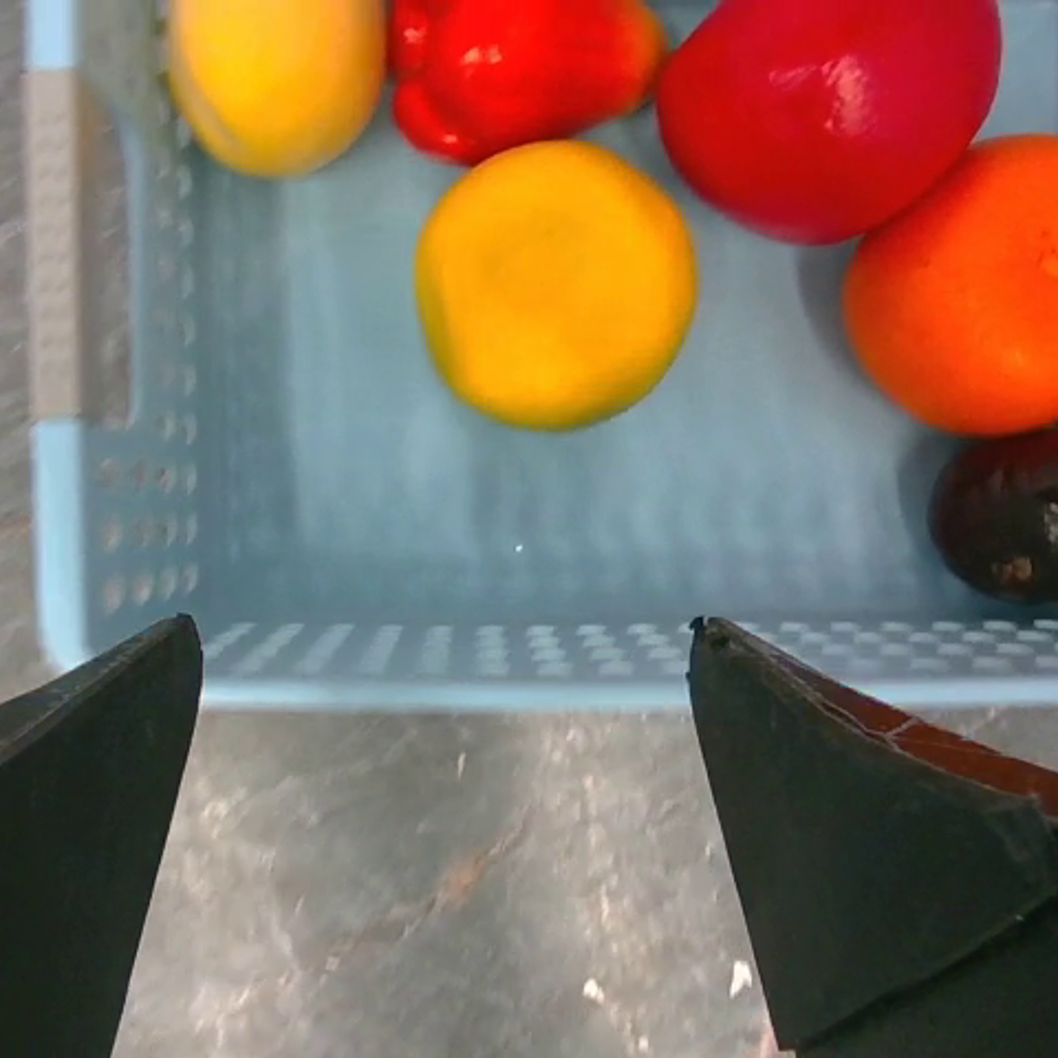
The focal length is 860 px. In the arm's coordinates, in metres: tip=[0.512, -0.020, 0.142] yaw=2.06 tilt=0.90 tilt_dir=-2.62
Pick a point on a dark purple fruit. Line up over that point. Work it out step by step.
Dark purple fruit: pixel (1037, 519)
Spot straight below the gripper: (457, 587)
Offset right in the image ≈ 0.155 m
Offset up in the image ≈ 0.022 m
Image right, in the arm's axes = (cos(yaw), sin(yaw)) = (cos(2.06), sin(2.06)) = (-0.470, 0.883)
Image up, in the arm's axes = (-sin(yaw), cos(yaw)) = (-0.883, -0.470)
Move = offset right * image right + offset up * image up = 0.155 * (-0.470, 0.883) + 0.022 * (-0.883, -0.470) = (-0.092, 0.127) m
New position = tip + move = (0.512, -0.020) + (-0.092, 0.127) = (0.420, 0.107) m
Distance to move = sqrt((-0.092)^2 + 0.127^2) = 0.157 m
Lined up to begin with (within 0.02 m)? 0.157 >= 0.02, so no
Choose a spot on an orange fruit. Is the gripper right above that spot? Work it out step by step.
Orange fruit: pixel (997, 303)
Spot straight below the gripper: (457, 587)
Offset right in the image ≈ 0.136 m
Offset up in the image ≈ 0.075 m
Image right, in the arm's axes = (cos(yaw), sin(yaw)) = (cos(2.06), sin(2.06)) = (-0.470, 0.883)
Image up, in the arm's axes = (-sin(yaw), cos(yaw)) = (-0.883, -0.470)
Move = offset right * image right + offset up * image up = 0.136 * (-0.470, 0.883) + 0.075 * (-0.883, -0.470) = (-0.130, 0.085) m
New position = tip + move = (0.512, -0.020) + (-0.130, 0.085) = (0.382, 0.065) m
Distance to move = sqrt((-0.130)^2 + 0.085^2) = 0.155 m
Lined up (within 0.02 m)? 0.155 >= 0.02, so no
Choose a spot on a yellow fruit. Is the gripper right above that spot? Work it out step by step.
Yellow fruit: pixel (556, 263)
Spot straight below the gripper: (457, 587)
Offset right in the image ≈ 0.025 m
Offset up in the image ≈ 0.084 m
Image right, in the arm's axes = (cos(yaw), sin(yaw)) = (cos(2.06), sin(2.06)) = (-0.470, 0.883)
Image up, in the arm's axes = (-sin(yaw), cos(yaw)) = (-0.883, -0.470)
Move = offset right * image right + offset up * image up = 0.025 * (-0.470, 0.883) + 0.084 * (-0.883, -0.470) = (-0.086, -0.017) m
New position = tip + move = (0.512, -0.020) + (-0.086, -0.017) = (0.426, -0.037) m
Distance to move = sqrt((-0.086)^2 + (-0.017)^2) = 0.088 m
Lined up (within 0.02 m)? 0.088 >= 0.02, so no
